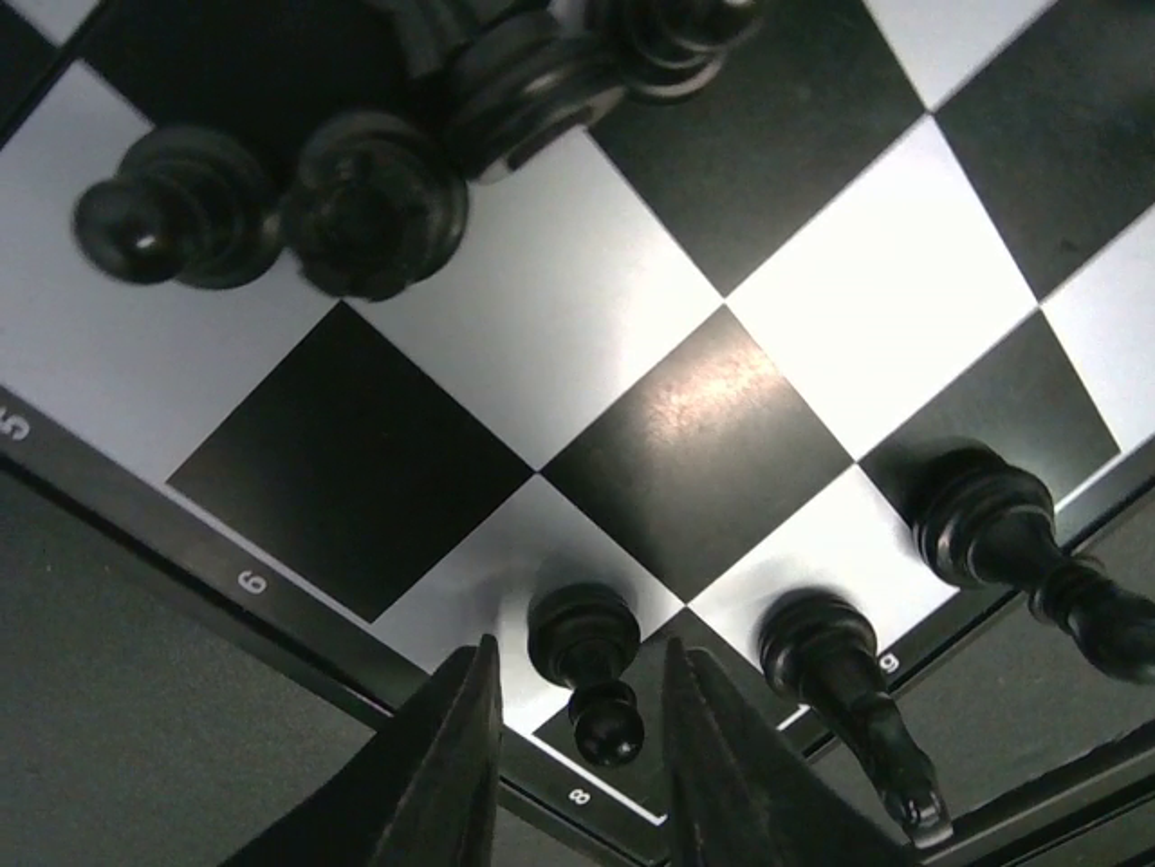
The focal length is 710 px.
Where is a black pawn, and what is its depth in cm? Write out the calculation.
Location: (587, 654)
Edges: (581, 582), (588, 761)
Span in the image = sqrt((588 - 581)^2 + (761 - 582)^2) = 179 px
True span ≈ 2.3 cm
Depth = focal length * true span / span in the image = 710 * 2.3 / 179 = 9.1 cm
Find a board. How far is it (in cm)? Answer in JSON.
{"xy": [686, 434], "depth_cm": 9.2}
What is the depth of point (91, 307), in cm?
7.5
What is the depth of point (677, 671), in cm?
8.7
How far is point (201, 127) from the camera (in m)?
0.069
